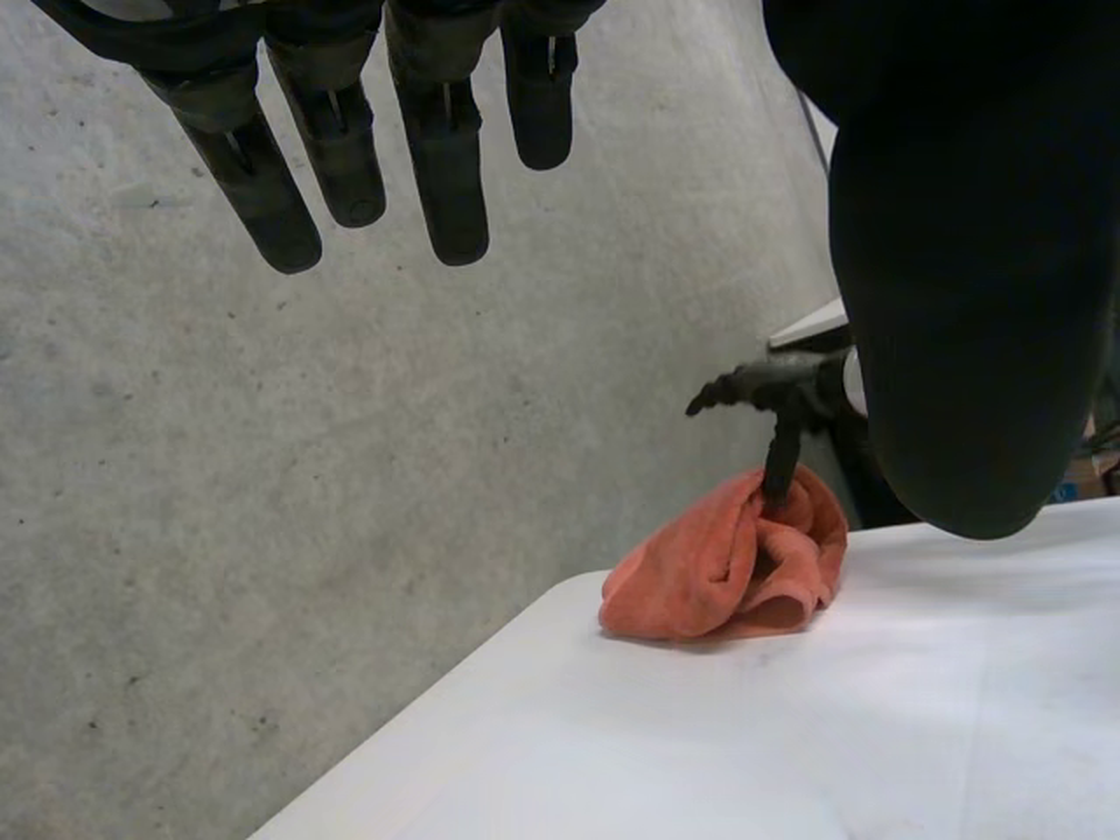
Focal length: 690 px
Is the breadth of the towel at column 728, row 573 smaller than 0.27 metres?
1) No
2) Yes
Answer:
2) Yes
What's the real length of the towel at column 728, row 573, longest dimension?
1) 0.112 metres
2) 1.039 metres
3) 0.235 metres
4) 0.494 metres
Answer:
3) 0.235 metres
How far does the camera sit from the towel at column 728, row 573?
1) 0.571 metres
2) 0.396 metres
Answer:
1) 0.571 metres
